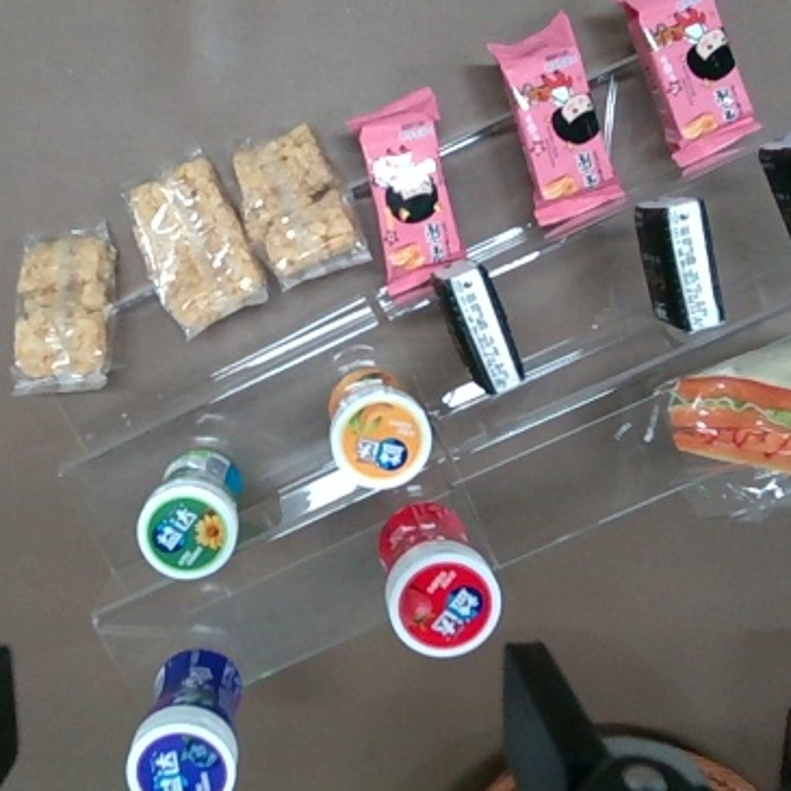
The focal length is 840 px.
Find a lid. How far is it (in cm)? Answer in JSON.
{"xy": [183, 759], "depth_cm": 41.2}
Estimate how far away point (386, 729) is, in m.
0.664
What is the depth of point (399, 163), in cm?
53.0
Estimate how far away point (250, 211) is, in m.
0.567
